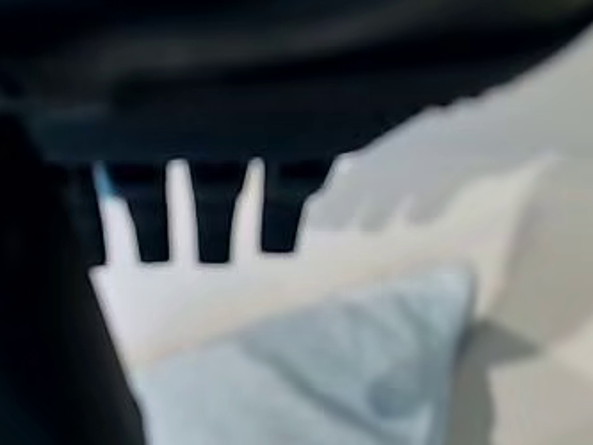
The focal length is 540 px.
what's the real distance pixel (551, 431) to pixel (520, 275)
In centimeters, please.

about 7.6 cm

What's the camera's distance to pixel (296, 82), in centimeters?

about 6.5 cm

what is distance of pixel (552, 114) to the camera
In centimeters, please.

about 27.8 cm

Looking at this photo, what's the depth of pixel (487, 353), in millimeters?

about 290 mm

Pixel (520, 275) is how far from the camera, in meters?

about 0.283 m

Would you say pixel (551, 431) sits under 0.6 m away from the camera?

yes

